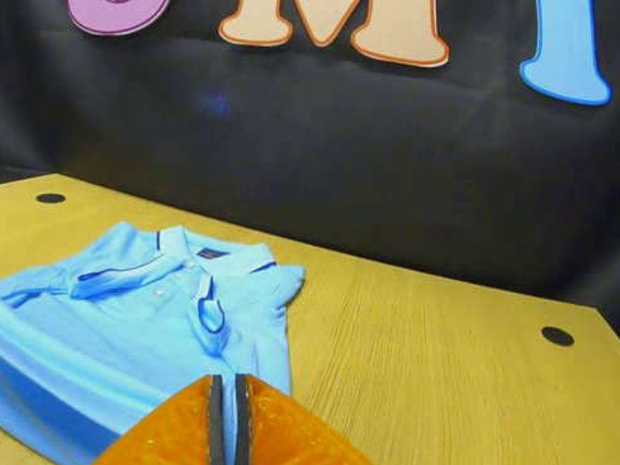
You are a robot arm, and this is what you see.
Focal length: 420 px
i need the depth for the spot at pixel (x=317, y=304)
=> 0.473 m
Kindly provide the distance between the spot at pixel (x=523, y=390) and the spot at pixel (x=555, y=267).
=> 0.355 m
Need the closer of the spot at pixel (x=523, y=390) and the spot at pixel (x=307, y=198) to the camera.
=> the spot at pixel (x=523, y=390)
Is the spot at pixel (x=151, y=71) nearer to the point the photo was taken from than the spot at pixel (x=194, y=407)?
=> nope
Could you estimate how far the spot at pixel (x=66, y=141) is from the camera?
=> 0.702 m
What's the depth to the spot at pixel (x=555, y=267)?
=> 0.618 m
